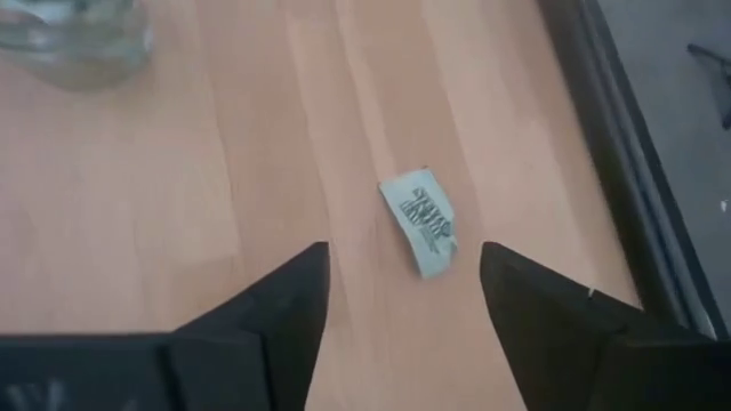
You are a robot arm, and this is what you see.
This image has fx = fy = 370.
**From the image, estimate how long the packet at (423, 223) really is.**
approximately 2.3 inches

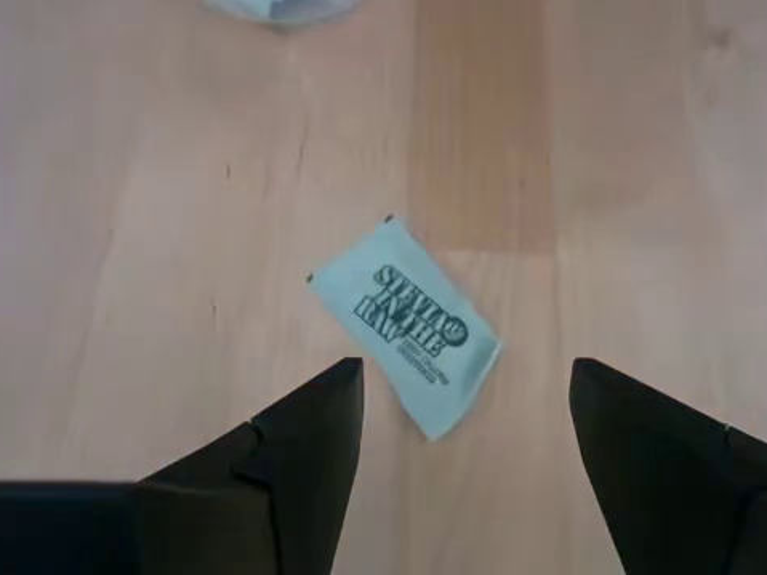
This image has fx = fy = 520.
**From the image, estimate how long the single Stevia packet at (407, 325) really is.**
approximately 2.4 inches

